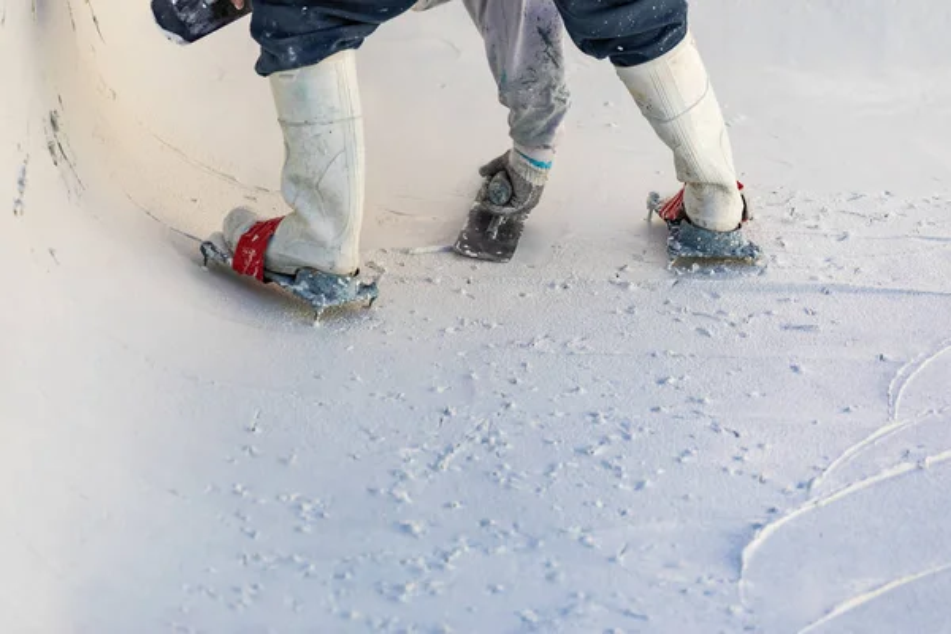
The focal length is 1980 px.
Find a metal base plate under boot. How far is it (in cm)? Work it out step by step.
Position in the image: (704, 240)
Endpoints: (649, 217), (758, 259)
Apparent size = √((758 - 649)² + (259 - 217)²) = 117 px
Real size ≈ 19.6 cm
Depth = focal length · real size / apparent size = 1980 · 19.6 / 117 = 331.7 cm
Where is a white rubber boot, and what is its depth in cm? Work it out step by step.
Position in the image: (316, 170)
Endpoints: (306, 267), (328, 57)
Apparent size = √((328 - 306)² + (267 - 57)²) = 211 px
Real size ≈ 32.5 cm
Depth = focal length · real size / apparent size = 1980 · 32.5 / 211 = 305.0 cm
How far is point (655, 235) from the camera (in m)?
3.455
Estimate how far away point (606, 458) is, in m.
2.848
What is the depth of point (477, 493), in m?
2.788
